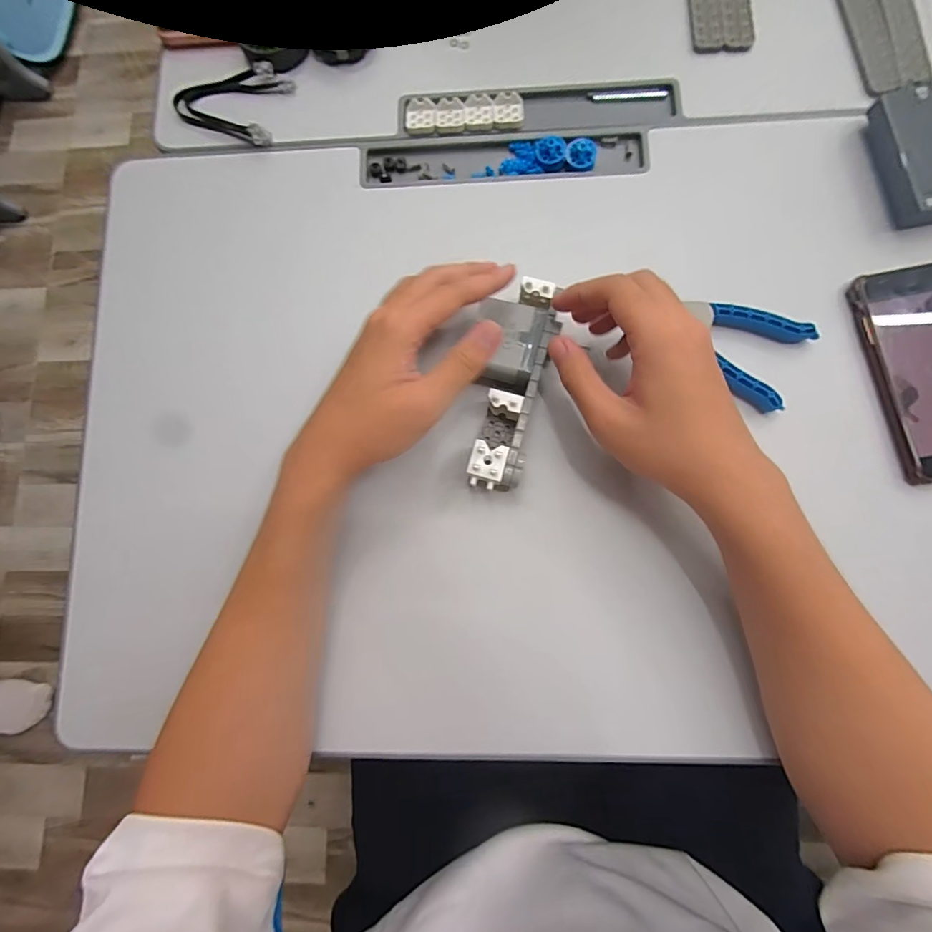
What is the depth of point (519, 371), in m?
0.30
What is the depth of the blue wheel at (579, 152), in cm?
36.5
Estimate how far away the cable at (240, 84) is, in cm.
38.0
